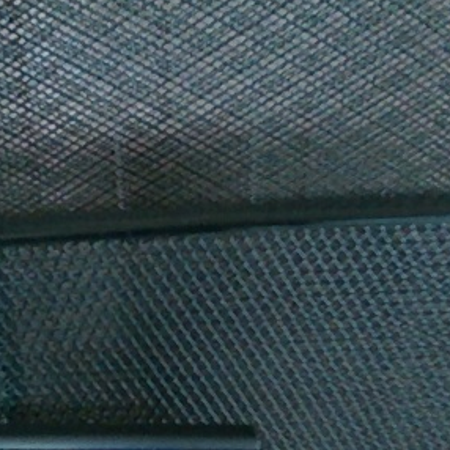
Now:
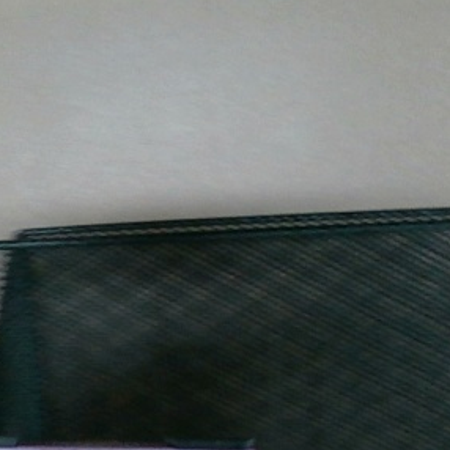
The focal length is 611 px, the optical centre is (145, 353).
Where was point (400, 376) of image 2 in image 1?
out of view
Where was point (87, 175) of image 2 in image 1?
out of view
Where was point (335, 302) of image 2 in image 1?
out of view
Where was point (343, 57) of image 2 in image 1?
out of view
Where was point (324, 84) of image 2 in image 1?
out of view
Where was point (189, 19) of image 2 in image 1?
out of view
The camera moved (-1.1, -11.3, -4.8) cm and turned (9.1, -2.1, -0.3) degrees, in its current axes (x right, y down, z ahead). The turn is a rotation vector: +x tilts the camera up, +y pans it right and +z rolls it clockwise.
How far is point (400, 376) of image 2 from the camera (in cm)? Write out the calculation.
Match in image 1: out of view, so can't triangulate
Estimated depth ≈ 28.5 cm
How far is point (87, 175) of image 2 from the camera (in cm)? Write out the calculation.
Match in image 1: out of view, so can't triangulate
Estimated depth ≈ 26.9 cm
